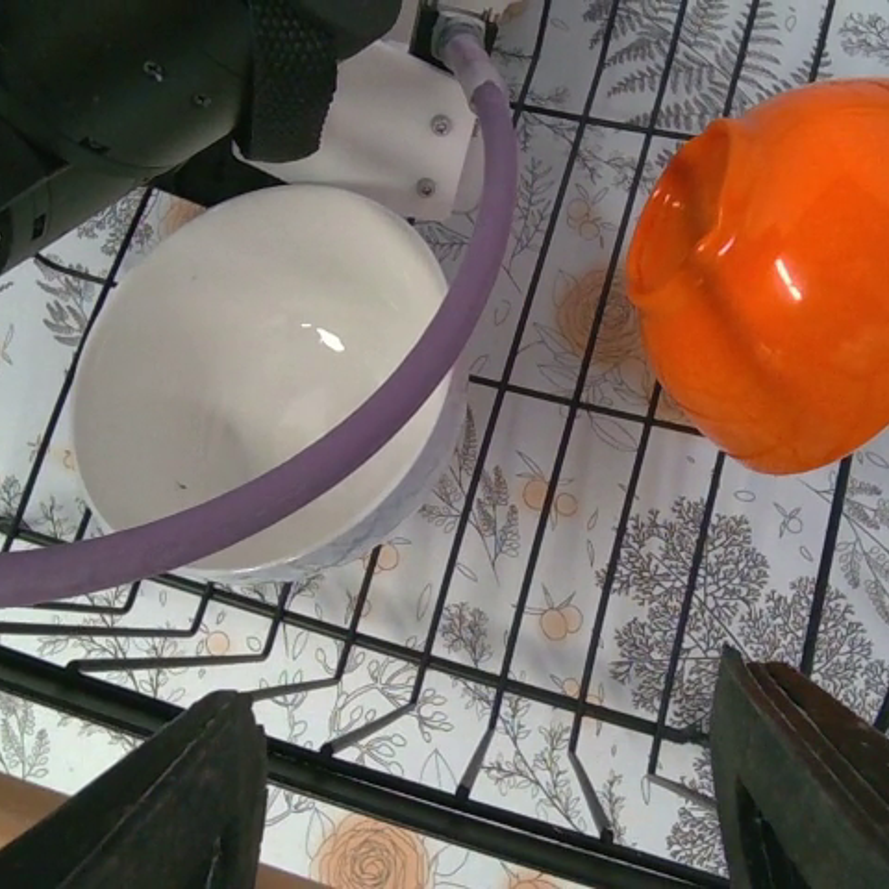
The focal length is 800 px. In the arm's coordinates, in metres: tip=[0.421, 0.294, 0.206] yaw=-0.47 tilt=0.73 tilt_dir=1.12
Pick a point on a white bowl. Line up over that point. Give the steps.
White bowl: at (269, 313)
Going straight down, the gripper lands at: (500, 703)
Error right in the image ≈ -0.072 m
Error up in the image ≈ 0.120 m
Image right, in the arm's axes = (cos(yaw), sin(yaw)) = (cos(-0.47), sin(-0.47)) = (0.892, -0.453)
Image up, in the arm's axes = (-sin(yaw), cos(yaw)) = (0.453, 0.892)
Move = error right × image right + error up × image up = -0.072 × (0.892, -0.453) + 0.120 × (0.453, 0.892) = (-0.010, 0.140) m
New position = tip + move = (0.421, 0.294) + (-0.010, 0.140) = (0.411, 0.434) m
Distance to move = √((-0.010)² + 0.140²) = 0.140 m
Lined up already (within 0.02 m)? 0.140 ≥ 0.02, so no
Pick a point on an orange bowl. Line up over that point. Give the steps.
Orange bowl: at (825, 226)
Going straight down, the gripper lands at: (500, 703)
Error right in the image ≈ 0.082 m
Error up in the image ≈ 0.111 m
Image right, in the arm's axes = (cos(yaw), sin(yaw)) = (cos(-0.47), sin(-0.47)) = (0.892, -0.453)
Image up, in the arm's axes = (-sin(yaw), cos(yaw)) = (0.453, 0.892)
Move = error right × image right + error up × image up = 0.082 × (0.892, -0.453) + 0.111 × (0.453, 0.892) = (0.123, 0.062) m
New position = tip + move = (0.421, 0.294) + (0.123, 0.062) = (0.544, 0.356) m
Distance to move = √(0.123² + 0.062²) = 0.138 m
Lined up already (within 0.02 m)? 0.138 ≥ 0.02, so no
